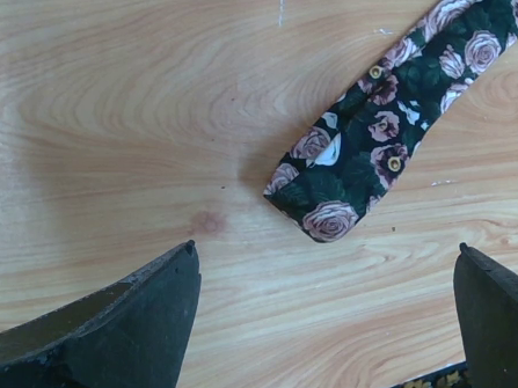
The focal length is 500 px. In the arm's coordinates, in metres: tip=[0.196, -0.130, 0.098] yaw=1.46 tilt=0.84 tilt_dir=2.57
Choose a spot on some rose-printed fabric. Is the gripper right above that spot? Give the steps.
Rose-printed fabric: at (341, 168)
Spot straight below the gripper: (237, 205)
Error right in the picture ≈ 0.043 m
Error up in the picture ≈ 0.018 m
Picture right, in the arm's axes = (cos(yaw), sin(yaw)) = (cos(1.46), sin(1.46)) = (0.111, 0.994)
Picture up, in the arm's axes = (-sin(yaw), cos(yaw)) = (-0.994, 0.111)
Move = error right × picture right + error up × picture up = 0.043 × (0.111, 0.994) + 0.018 × (-0.994, 0.111) = (-0.013, 0.045) m
Goal = tip + move = (0.196, -0.130) + (-0.013, 0.045) = (0.183, -0.085) m
Length of the move = √((-0.013)² + 0.045²) = 0.047 m
Lined up (within 0.02 m)? 0.047 ≥ 0.02, so no
